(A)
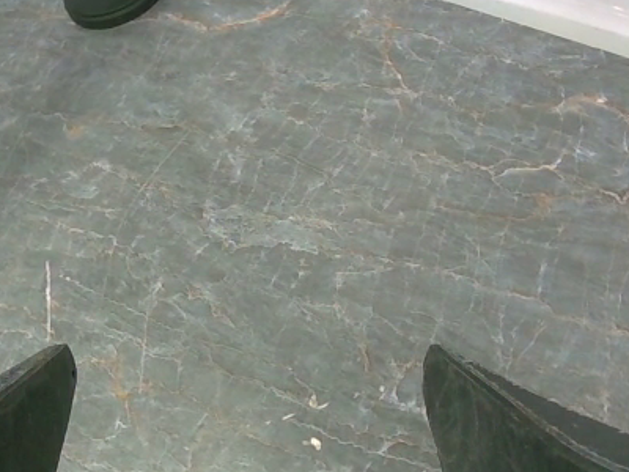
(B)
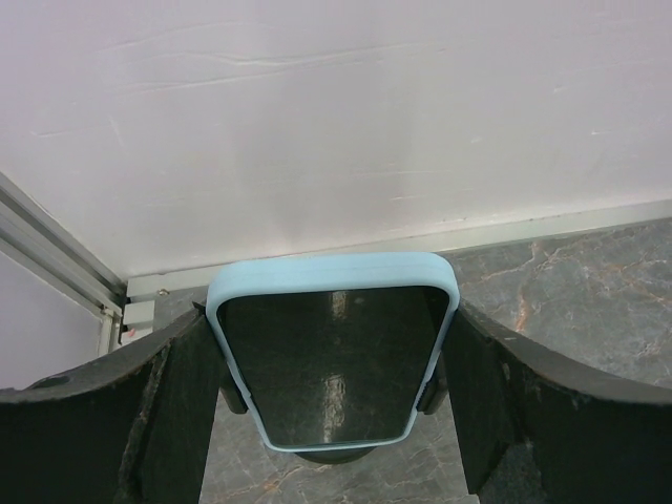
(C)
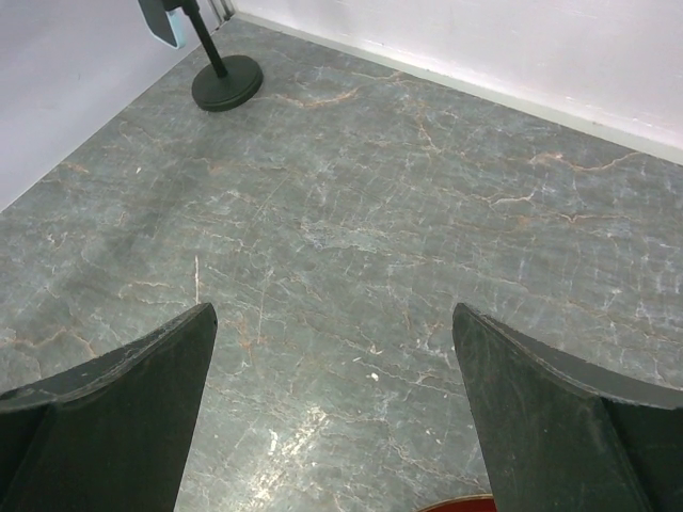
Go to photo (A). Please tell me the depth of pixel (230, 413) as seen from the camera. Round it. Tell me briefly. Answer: Close to 38 centimeters.
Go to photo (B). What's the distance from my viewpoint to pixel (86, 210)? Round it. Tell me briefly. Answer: Roughly 33 centimeters.
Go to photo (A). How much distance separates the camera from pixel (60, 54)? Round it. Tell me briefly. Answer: About 60 centimeters.
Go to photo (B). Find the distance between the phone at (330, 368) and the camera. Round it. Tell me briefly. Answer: Approximately 14 centimeters.
